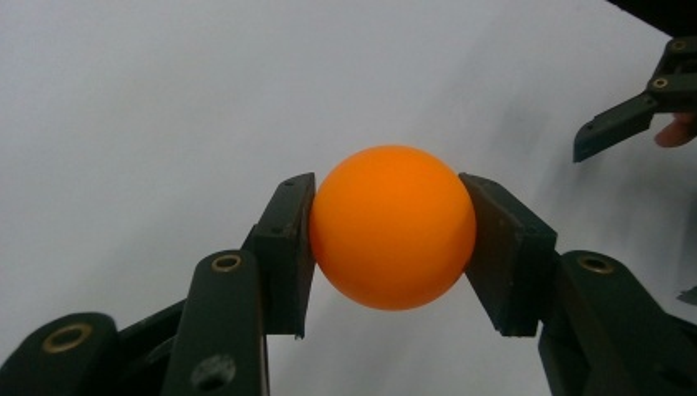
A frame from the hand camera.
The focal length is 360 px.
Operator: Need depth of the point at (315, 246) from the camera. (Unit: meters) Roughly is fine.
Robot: ~0.09 m
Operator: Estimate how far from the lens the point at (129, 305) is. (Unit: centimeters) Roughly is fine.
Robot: ~15 cm
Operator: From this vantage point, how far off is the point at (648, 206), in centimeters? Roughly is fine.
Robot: ~23 cm
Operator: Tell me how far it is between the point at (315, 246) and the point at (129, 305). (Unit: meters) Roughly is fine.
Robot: ~0.11 m
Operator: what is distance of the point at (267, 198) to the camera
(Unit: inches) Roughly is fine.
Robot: ~7 in
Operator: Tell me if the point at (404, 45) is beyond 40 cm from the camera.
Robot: nope
